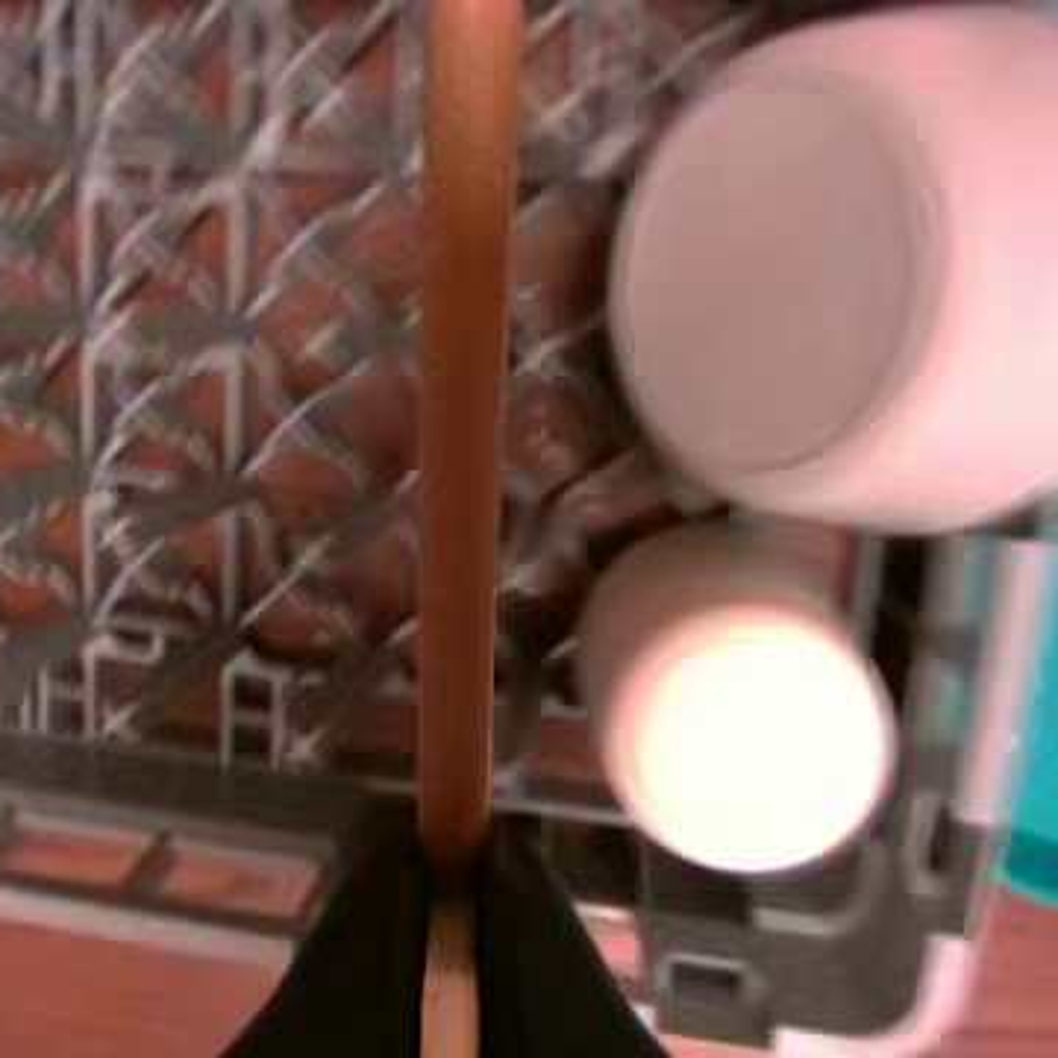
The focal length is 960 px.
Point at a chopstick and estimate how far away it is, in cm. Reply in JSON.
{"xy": [459, 383], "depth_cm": 7.7}
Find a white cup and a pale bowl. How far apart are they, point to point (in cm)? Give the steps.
White cup: pixel (736, 733), depth ≈ 19.5 cm
Pale bowl: pixel (859, 265), depth ≈ 17.7 cm
Gap in the image plane ≈ 9.2 cm
Depth gap = 19.5 − 17.7 = 1.8 cm
Total distance = √(gap in the image plane² + depth gap²) = √(9.2² + 1.8²) = 9.4 cm
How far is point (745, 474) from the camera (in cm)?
20.4
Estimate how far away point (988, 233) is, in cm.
16.1
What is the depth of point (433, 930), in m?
0.089
